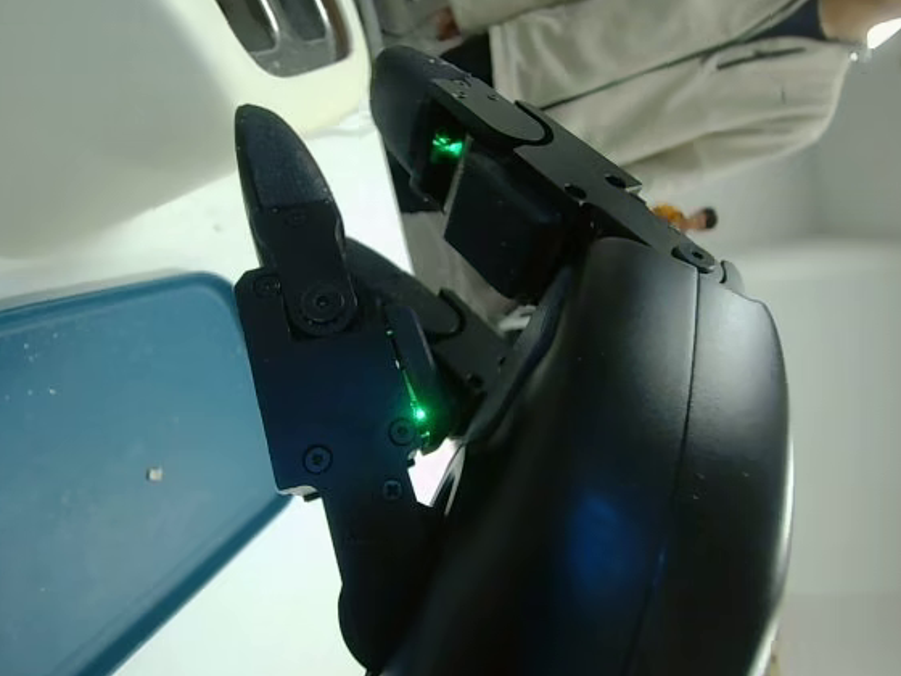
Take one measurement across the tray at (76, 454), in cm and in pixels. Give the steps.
Physical size ≈ 19.0 cm
Edges: (116, 287), (116, 668)
Size in the image = 668 - 287 = 381 px
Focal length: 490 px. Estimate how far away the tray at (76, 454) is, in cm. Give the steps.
Distance from the camera = focal length * physical size / size in the image = 490 * 19.0 / 381 = 24.4 cm
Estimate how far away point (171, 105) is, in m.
0.143
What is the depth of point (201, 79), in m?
0.137
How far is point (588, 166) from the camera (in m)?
0.098
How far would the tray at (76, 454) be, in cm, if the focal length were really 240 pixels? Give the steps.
Distance from the camera = focal length * physical size / size in the image = 240 * 19.0 / 381 = 12.0 cm
